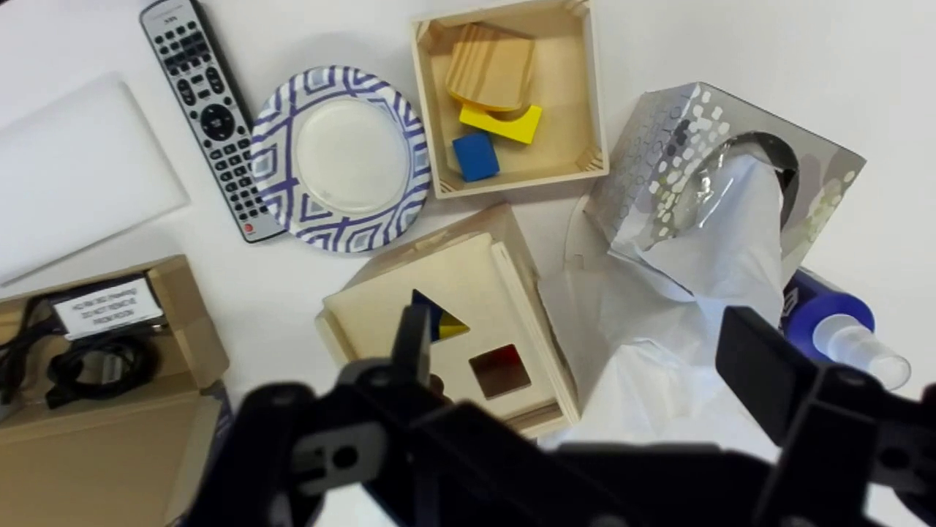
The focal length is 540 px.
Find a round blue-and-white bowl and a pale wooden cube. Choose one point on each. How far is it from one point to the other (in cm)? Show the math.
Round blue-and-white bowl: pixel (341, 158), depth ≈ 46.4 cm
Pale wooden cube: pixel (482, 308), depth ≈ 35.5 cm
Gap across the image ≈ 17.0 cm
Depth gap = 46.4 − 35.5 = 10.9 cm
Straight-line distance = √(gap across the image² + depth gap²) = √(17.0² + 10.9²) = 20.2 cm
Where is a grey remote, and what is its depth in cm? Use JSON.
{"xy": [216, 120], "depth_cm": 44.6}
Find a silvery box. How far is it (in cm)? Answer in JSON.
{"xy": [684, 138], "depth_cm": 31.1}
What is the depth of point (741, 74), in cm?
42.2
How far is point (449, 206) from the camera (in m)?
0.47
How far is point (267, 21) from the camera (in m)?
0.44
